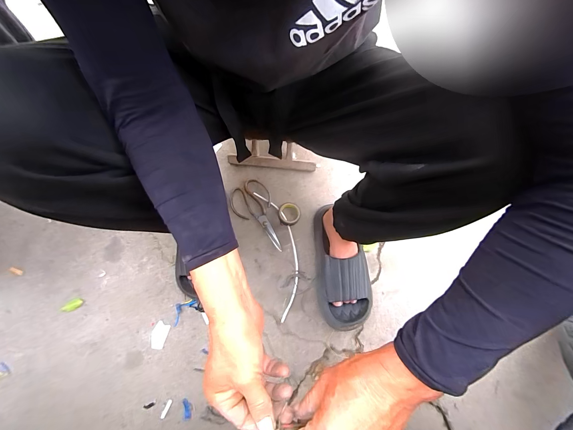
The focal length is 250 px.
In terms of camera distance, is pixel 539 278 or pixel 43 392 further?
pixel 43 392

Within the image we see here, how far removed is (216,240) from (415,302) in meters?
0.549

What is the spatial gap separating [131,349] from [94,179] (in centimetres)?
51.8

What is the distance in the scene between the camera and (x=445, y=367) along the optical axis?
0.682 ft

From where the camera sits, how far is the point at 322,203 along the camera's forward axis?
0.688 metres

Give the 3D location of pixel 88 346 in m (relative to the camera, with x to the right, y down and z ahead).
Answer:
(-0.472, 0.313, 0.613)

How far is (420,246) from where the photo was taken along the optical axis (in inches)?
24.34

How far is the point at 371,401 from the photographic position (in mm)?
229

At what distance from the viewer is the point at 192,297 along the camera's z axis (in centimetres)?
62.6

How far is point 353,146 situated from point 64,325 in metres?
0.783

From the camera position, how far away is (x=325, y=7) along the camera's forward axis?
0.188 m

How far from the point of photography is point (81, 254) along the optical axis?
0.663m

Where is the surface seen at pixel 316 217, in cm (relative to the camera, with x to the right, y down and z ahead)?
(7.8, 0.6, 65.6)

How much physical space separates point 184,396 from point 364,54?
2.482ft

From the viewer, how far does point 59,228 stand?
2.232 ft

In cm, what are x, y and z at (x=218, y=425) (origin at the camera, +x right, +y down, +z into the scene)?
(-15.1, 47.1, 57.1)

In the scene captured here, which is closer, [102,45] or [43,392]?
[102,45]

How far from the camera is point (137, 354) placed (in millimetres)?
607

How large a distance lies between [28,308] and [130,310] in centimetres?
25.2

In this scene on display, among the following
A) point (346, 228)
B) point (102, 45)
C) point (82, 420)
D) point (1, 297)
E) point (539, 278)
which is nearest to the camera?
point (539, 278)

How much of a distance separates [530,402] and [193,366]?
768 millimetres

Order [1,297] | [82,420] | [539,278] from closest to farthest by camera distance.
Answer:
[539,278] < [82,420] < [1,297]

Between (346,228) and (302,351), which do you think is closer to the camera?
(346,228)
